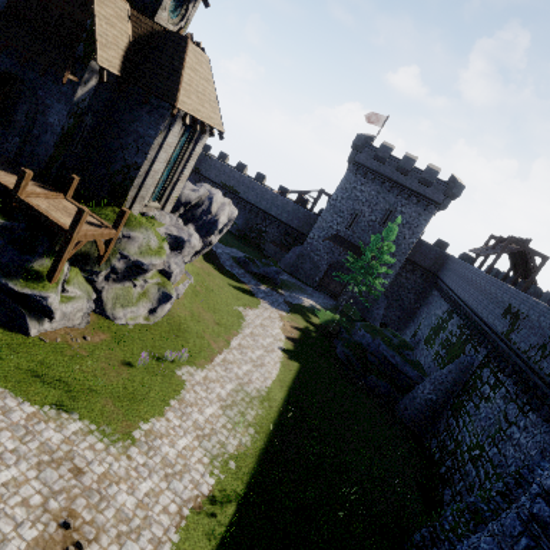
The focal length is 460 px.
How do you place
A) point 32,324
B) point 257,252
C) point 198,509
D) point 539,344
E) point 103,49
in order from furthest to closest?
point 257,252, point 539,344, point 103,49, point 32,324, point 198,509

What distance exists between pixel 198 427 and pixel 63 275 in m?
8.03

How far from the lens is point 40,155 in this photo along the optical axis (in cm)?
1888

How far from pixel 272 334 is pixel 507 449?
1436 cm

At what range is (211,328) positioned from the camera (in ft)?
84.8

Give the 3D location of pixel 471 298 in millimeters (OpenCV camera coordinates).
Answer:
(13769, 1491, 35479)

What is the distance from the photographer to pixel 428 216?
49922mm

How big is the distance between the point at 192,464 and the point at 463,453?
48.4 feet

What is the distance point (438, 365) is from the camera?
117 feet

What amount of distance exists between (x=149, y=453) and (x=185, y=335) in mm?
8964

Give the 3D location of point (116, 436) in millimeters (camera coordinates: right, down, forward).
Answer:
(-5078, 5079, 14522)

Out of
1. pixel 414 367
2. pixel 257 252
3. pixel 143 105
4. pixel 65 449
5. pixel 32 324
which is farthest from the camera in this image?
pixel 257 252

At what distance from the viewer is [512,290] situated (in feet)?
95.5

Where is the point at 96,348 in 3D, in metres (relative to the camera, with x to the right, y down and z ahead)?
(-7.21, 2.95, 17.95)

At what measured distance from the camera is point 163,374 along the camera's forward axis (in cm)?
1919

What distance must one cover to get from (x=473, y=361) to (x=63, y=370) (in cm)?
2362

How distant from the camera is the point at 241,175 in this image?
184ft

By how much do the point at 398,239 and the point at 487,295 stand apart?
62.0 feet

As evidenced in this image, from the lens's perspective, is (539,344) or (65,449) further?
(539,344)

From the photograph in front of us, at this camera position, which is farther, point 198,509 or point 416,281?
point 416,281

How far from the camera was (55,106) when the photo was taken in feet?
60.5

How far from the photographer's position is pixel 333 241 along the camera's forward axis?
51528mm

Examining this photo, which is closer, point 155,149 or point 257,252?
point 155,149
